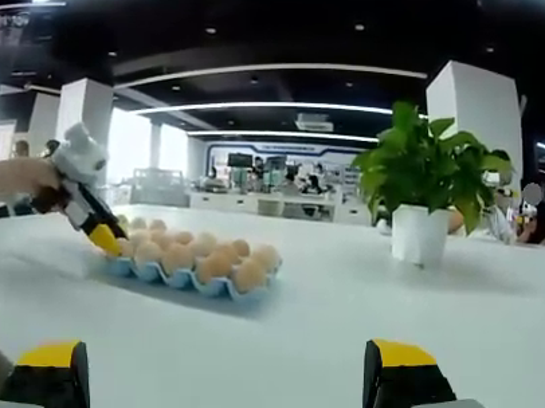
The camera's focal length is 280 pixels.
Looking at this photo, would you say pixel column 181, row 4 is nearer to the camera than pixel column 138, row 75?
Yes
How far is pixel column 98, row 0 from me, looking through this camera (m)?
1.97
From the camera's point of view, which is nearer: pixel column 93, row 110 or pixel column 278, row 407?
pixel column 278, row 407
